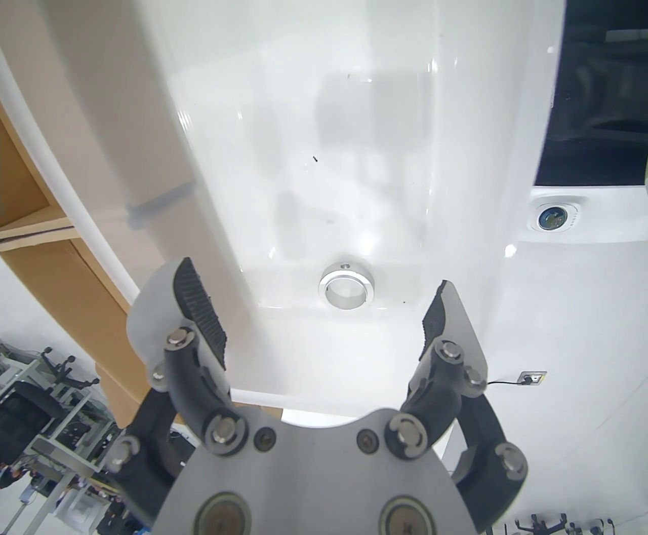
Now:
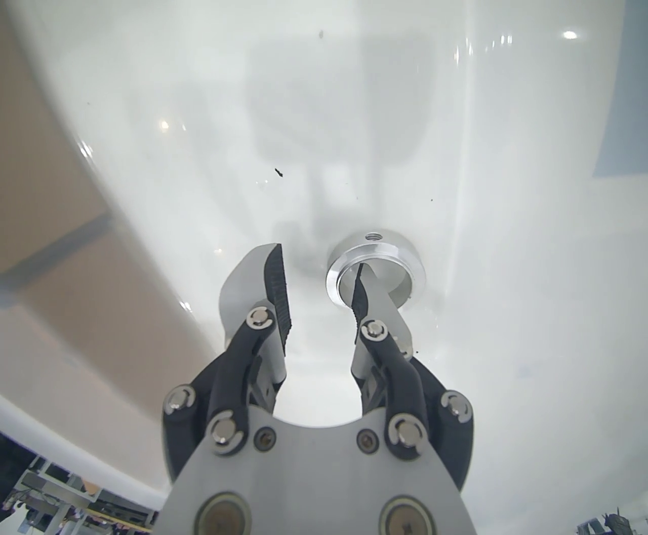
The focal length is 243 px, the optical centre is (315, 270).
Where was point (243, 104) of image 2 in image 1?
[297, 114]
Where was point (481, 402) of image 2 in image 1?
hidden
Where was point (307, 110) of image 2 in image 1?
[336, 120]
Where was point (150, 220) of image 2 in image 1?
[221, 188]
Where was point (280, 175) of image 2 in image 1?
[316, 161]
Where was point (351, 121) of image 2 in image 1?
[364, 129]
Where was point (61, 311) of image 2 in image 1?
[164, 239]
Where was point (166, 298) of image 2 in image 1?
[222, 248]
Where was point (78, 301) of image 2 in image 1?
[174, 236]
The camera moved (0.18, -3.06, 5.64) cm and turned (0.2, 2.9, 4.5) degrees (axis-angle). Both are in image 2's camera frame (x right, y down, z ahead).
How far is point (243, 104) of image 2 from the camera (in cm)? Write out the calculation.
Match in image 1: (297, 114)
Lens distortion: small
Without the rotation = (297, 114) rotated by (-0.2, -2.9, -4.5) degrees = (272, 117)
Disparity in x = 272 - 243 = 29 px
Pixels from centre = 272 - 315 = -43 px
Depth = (focal length · move right - pixels from centre · move ahead) / disparity = (243 · 0.18 - (-43) · 5.64) / 29 = (43.74 - (-242.52)) / 29 = 286.26 / 29 = 9.9 cm
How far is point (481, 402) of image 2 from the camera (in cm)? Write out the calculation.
Match in image 1: hidden, so can't triangulate
Depth ≈ 20.0 cm
